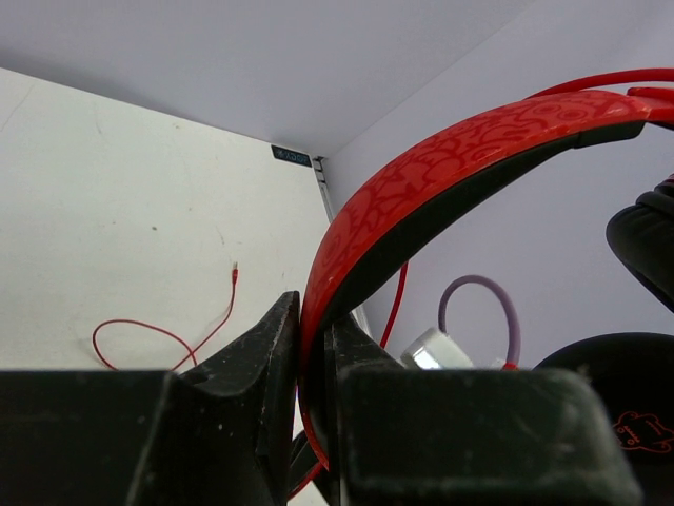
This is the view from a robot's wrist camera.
Next: the spot at pixel (x=74, y=88) or the red headband at (x=441, y=178), which is closer to the camera?
The red headband at (x=441, y=178).
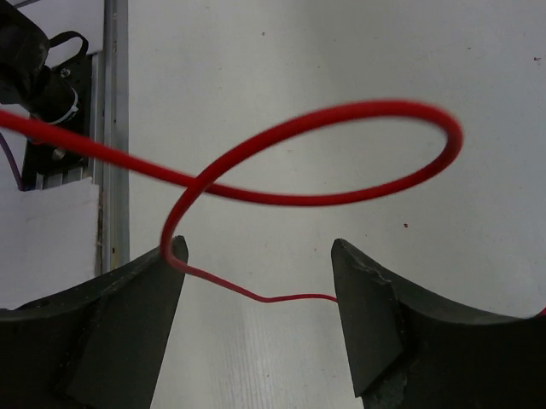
Next: the spot at pixel (x=531, y=129) or the spot at pixel (x=282, y=31), which is closer to the camera?
The spot at pixel (x=531, y=129).
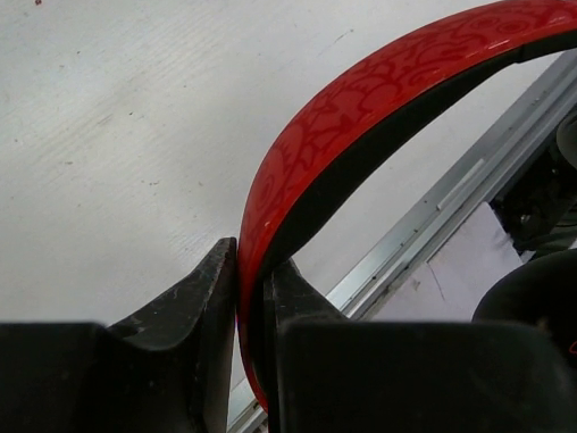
Next: the spot at pixel (x=535, y=152) or the headphones at (x=368, y=94), which is closer to the camera?
The headphones at (x=368, y=94).
